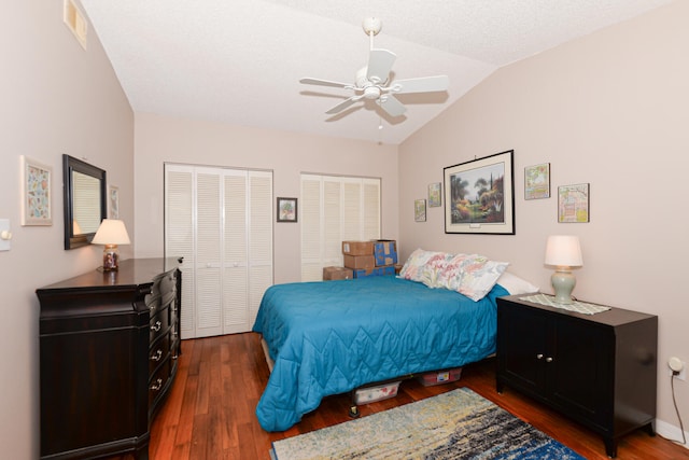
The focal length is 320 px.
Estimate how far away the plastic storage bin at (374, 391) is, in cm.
244.5
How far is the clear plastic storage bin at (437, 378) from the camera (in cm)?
270.3
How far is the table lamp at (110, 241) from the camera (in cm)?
225.8
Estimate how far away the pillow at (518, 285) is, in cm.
291.6
